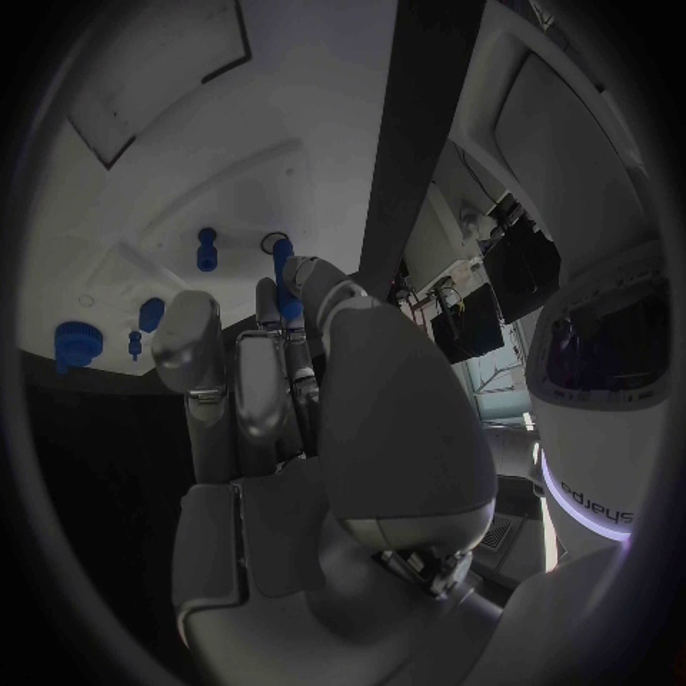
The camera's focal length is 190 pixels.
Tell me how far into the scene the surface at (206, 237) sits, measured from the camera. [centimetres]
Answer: Roughly 9.6 centimetres.
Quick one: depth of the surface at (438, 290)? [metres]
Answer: Roughly 1.184 metres.
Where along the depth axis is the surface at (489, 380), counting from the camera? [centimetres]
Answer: Roughly 256.9 centimetres.
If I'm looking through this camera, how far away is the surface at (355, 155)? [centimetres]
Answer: Roughly 9.9 centimetres.
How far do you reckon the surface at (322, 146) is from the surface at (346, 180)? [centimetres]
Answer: Roughly 3.2 centimetres.
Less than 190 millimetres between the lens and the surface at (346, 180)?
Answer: Yes.
